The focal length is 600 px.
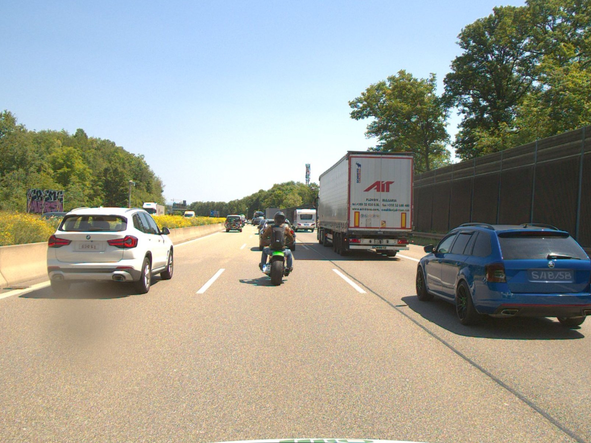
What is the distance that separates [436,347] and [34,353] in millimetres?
4675

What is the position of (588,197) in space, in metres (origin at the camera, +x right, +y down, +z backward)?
(10.96, -0.84, -22.33)

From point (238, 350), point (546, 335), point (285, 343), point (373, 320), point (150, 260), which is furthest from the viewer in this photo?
point (150, 260)

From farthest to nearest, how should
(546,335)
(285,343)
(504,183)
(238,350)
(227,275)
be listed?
(504,183), (227,275), (546,335), (285,343), (238,350)

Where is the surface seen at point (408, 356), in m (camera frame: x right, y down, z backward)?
(1.26, 1.44, -6.67)

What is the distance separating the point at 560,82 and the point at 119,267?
4728 cm

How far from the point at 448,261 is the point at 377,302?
174 cm

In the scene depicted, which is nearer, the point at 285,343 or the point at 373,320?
the point at 285,343

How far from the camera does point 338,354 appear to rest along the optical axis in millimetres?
6732

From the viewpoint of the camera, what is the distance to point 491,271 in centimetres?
820

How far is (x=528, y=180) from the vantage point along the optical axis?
90.4 feet

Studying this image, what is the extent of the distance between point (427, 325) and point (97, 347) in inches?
183

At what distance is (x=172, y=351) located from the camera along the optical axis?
6843 millimetres

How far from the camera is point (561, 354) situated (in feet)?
22.8

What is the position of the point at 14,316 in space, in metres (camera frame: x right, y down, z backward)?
(-4.29, 1.39, -9.13)

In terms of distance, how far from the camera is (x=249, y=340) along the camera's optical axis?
7.51 metres

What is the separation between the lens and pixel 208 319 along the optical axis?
29.4 feet

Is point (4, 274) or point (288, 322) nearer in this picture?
point (288, 322)

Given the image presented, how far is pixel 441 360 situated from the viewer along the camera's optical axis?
6.57m

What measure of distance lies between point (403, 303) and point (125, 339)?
546 centimetres

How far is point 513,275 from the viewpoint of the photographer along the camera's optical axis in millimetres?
7799

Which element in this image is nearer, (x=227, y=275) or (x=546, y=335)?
(x=546, y=335)

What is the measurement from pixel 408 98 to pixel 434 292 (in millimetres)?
68574
